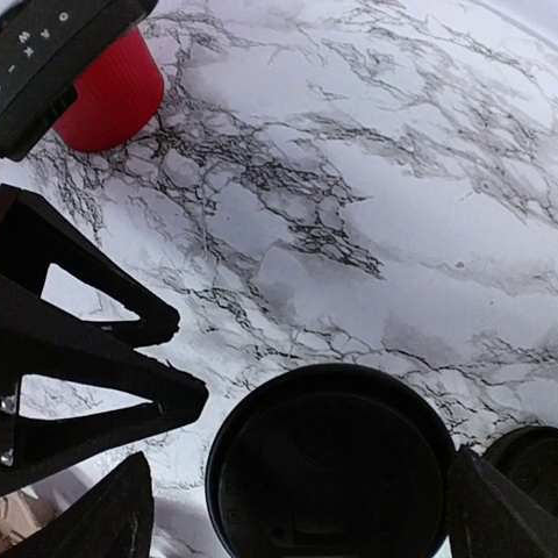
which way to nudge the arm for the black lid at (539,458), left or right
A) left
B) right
B
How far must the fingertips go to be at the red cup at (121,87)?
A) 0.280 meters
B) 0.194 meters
A
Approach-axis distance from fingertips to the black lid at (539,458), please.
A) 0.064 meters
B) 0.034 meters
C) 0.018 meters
A
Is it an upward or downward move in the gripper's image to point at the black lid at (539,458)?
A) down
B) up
A
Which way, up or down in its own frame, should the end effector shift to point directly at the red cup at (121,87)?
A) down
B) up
B
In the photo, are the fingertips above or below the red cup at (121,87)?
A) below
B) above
A
